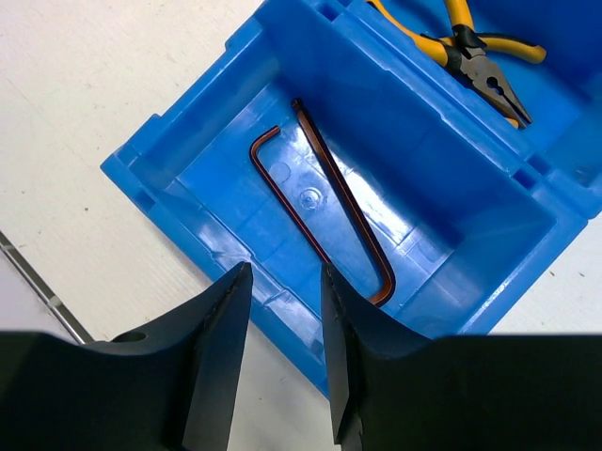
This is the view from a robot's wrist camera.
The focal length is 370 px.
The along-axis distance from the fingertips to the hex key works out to 14.3 cm.
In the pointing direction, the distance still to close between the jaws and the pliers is 19.7 cm.
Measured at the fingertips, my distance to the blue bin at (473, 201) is 14.2 cm.
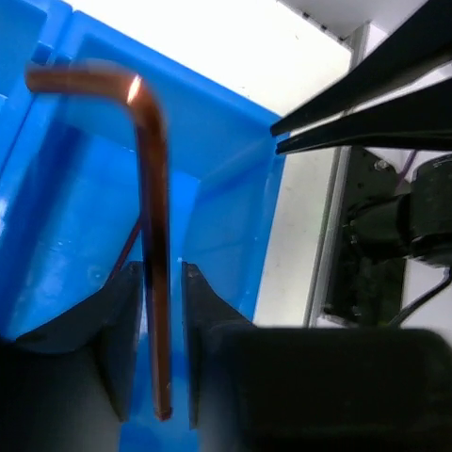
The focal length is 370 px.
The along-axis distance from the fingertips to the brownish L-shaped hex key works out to 1.9 cm.
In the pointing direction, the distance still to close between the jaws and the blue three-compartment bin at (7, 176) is 4.7 cm.
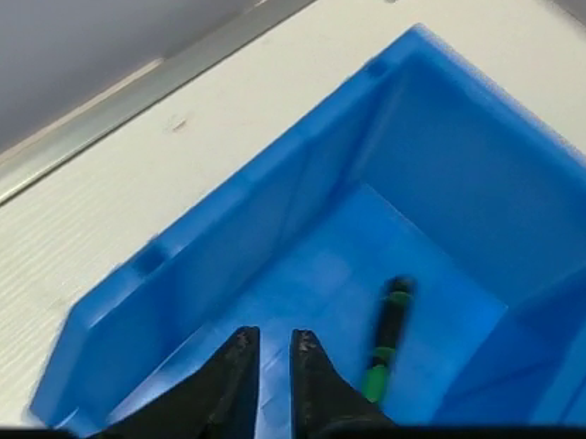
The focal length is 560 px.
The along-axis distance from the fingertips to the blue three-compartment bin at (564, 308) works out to 7.1 cm.
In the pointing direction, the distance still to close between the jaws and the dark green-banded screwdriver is 11.6 cm.
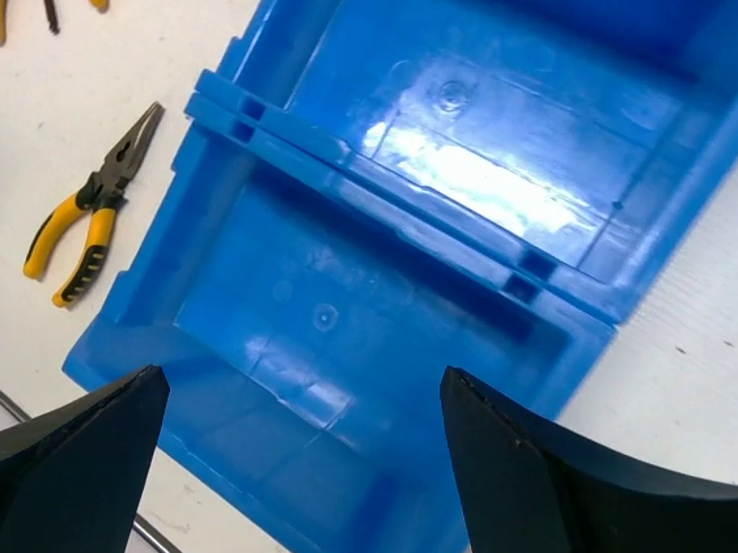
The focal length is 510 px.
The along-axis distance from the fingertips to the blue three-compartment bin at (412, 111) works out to 21.0 cm.
